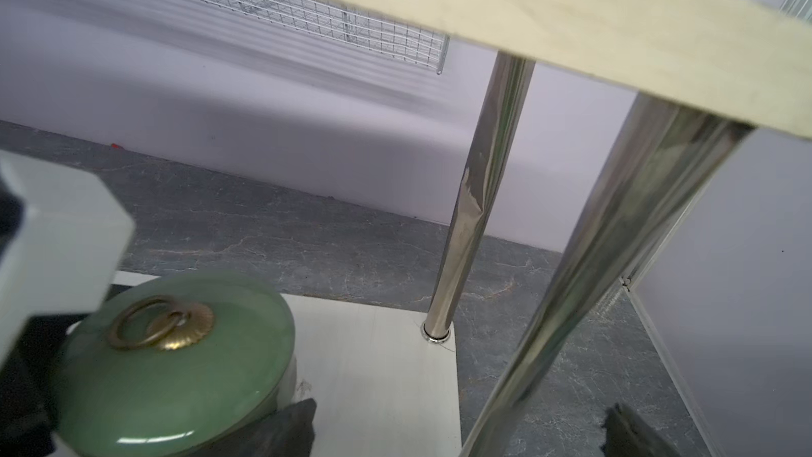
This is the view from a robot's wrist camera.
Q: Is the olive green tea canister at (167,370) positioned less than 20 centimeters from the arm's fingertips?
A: yes
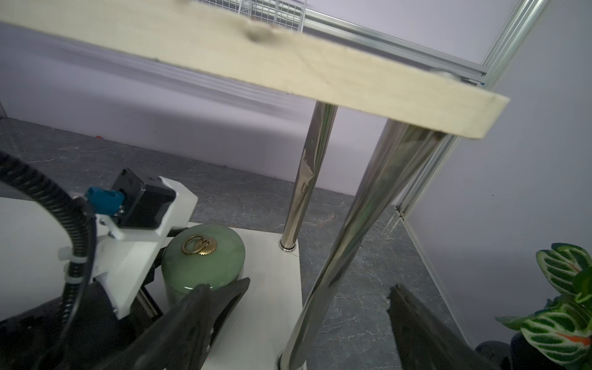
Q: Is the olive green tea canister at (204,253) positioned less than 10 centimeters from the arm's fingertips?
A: no
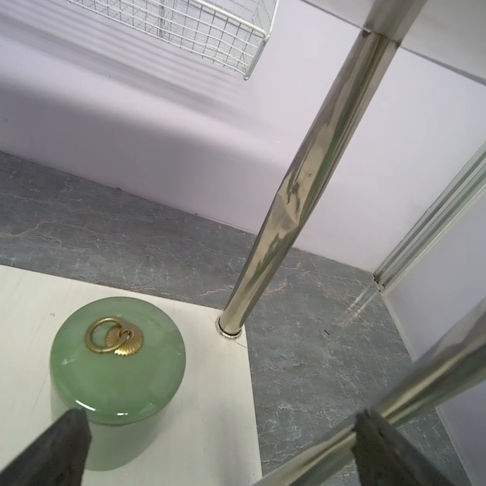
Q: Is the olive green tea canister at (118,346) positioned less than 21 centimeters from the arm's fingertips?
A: yes
